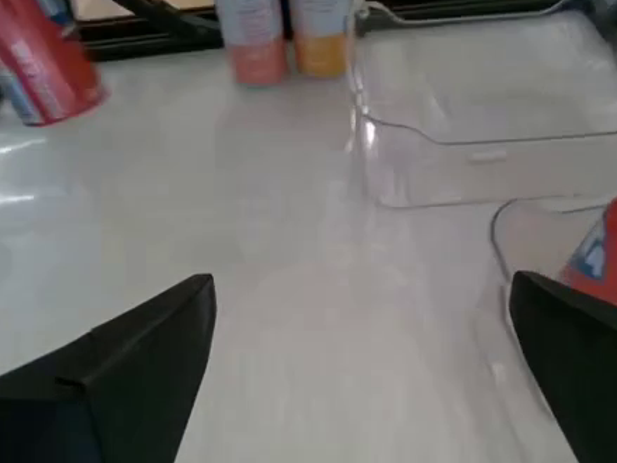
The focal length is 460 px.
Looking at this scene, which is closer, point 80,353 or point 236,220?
point 80,353

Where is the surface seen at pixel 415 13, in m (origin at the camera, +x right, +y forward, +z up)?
(0.137, 0.571, 0.278)

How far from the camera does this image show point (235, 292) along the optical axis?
1.231 ft

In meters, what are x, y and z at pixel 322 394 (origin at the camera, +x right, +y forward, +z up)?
(0.010, 0.323, -0.114)

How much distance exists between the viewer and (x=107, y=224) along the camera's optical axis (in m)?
0.42

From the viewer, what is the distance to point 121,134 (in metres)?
0.50

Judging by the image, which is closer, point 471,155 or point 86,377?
point 86,377

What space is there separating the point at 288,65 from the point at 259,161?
15.4 cm

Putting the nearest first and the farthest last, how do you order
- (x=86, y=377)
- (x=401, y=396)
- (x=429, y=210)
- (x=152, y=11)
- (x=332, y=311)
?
(x=86, y=377) → (x=401, y=396) → (x=332, y=311) → (x=429, y=210) → (x=152, y=11)

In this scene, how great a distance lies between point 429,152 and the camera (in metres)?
0.45

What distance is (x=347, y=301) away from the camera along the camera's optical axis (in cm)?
36.2

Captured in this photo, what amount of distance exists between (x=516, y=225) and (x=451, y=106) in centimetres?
16.2

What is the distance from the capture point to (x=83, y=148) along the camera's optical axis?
0.49 meters

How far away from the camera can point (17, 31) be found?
1.023ft

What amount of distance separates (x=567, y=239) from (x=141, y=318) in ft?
1.27

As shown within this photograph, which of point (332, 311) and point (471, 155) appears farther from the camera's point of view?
point (471, 155)

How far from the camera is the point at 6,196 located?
455mm

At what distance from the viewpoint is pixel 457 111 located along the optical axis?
0.48 m

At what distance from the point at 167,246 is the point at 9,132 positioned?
26.2cm

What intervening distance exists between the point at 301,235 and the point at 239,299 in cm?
7.7

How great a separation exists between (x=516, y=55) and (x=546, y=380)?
0.53m

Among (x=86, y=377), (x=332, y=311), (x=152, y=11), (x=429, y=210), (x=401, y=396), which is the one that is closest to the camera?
(x=86, y=377)

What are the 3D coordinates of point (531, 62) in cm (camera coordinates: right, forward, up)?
(26.0, 51.6, 19.6)
